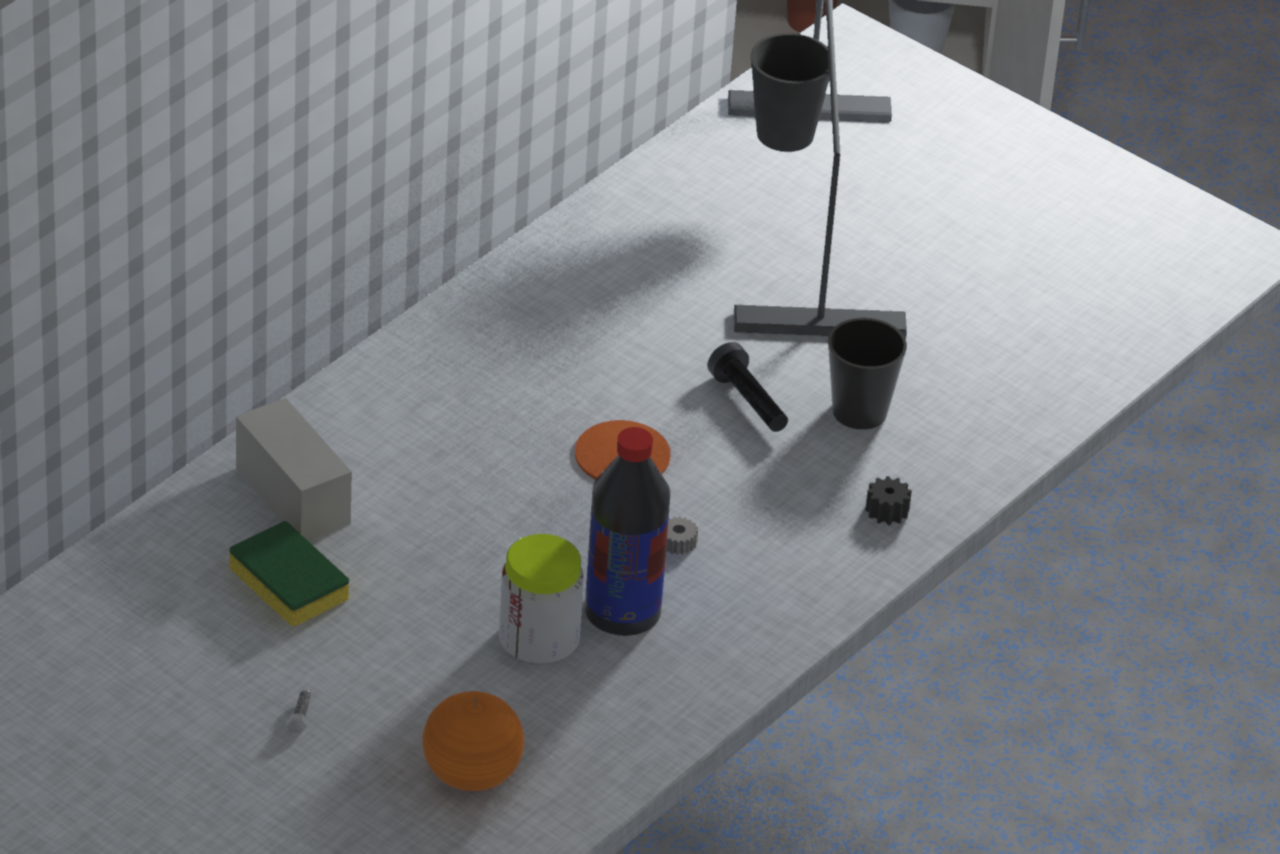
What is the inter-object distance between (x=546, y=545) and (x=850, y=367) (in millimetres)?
384

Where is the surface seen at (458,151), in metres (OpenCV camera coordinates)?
(-0.176, -0.267, 4.891)

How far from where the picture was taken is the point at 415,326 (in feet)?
15.27

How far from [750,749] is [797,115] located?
1092 mm

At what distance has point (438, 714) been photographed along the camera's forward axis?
13.687 feet

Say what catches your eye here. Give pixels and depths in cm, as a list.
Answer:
- cup (864,370): 451.9 cm
- gear (681,535): 443.4 cm

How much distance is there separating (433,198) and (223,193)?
34.7cm

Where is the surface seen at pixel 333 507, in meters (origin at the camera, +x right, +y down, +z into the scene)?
(-0.268, 0.070, 4.418)

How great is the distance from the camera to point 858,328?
4.57m

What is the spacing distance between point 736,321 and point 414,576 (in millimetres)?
454

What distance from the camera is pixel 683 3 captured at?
510.6 centimetres

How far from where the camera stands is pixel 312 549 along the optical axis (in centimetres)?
437.9

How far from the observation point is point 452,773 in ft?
13.66

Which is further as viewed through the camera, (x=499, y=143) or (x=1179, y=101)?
(x=1179, y=101)

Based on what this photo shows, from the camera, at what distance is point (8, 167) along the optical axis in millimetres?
4315

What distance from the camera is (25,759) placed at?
4202mm

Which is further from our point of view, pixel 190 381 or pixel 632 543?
pixel 190 381
